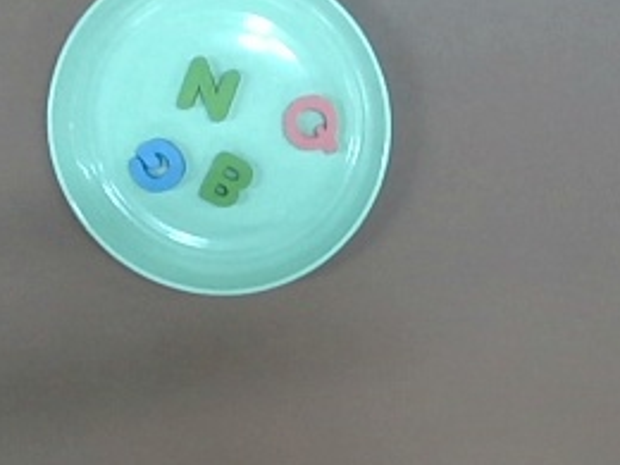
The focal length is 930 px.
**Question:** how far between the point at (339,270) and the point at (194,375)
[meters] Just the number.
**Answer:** 0.116

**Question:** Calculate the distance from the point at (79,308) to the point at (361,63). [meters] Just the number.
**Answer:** 0.233

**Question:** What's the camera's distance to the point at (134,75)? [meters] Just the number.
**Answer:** 0.555

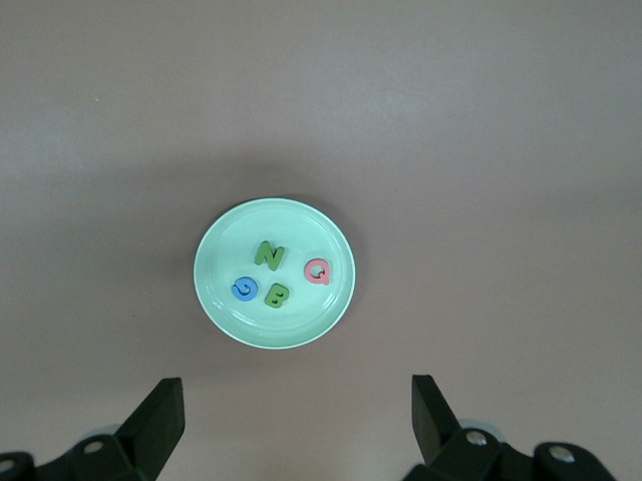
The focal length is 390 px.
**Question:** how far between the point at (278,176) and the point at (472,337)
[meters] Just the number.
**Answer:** 0.346

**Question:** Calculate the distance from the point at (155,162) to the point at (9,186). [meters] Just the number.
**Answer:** 0.179

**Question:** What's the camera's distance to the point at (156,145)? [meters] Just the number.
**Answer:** 0.455

